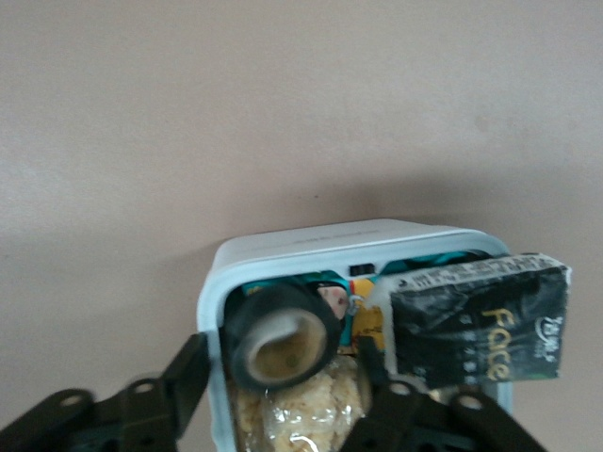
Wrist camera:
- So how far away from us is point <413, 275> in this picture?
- 154 mm
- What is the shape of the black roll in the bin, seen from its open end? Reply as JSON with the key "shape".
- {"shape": "ring"}
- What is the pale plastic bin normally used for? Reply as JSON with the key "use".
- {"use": "holding or storing items"}
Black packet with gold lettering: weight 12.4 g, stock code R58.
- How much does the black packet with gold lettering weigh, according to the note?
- The black packet weighs 12.4 g.
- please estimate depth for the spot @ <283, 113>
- 261 mm
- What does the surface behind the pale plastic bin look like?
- Plain, smooth and beige
